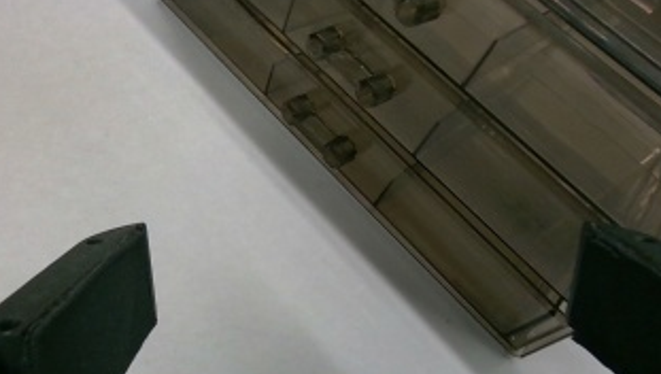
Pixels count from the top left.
What is the direct line distance between the drawer box located at <466, 115> and the spot at <504, 71>?

About 1.9 cm.

Tell me by how much the spot at <311, 15> is farther from the camera than the drawer box located at <466, 115>.

About 2.4 cm.

If I'm looking through this camera, how far away is the spot at <475, 77>?

About 13.9 cm.

Is the camera more than 30 cm away from the spot at <324, 321>?

Nope.

What's the range from the camera to the spot at <3, 13>?

About 19.7 cm.

